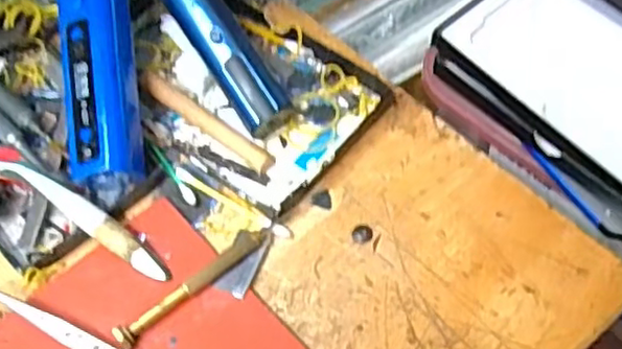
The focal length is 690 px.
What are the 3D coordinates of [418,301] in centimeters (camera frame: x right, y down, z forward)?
(5.4, 6.5, 34.8)

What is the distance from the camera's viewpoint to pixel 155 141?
1.319 ft

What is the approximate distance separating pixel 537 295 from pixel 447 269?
0.045 m

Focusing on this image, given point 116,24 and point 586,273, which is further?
point 116,24

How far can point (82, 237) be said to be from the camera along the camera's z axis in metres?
0.377

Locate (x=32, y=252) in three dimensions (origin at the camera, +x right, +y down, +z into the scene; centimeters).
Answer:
(-15.4, 4.3, 37.4)

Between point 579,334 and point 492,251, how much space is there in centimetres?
5.8

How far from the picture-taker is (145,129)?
402 millimetres

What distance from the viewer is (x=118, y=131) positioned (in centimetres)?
37.1

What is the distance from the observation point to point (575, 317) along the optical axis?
1.110ft

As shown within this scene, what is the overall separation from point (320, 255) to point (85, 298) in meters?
0.125

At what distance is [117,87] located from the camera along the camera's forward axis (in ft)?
1.232

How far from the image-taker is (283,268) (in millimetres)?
362

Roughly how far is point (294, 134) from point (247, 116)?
0.033 m

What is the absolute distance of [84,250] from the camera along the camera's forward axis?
0.375 m

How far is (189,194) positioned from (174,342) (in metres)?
0.084

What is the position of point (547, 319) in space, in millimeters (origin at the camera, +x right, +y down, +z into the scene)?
(115, 71, 339)

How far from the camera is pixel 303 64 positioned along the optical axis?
0.426 metres

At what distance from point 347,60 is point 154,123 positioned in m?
0.120
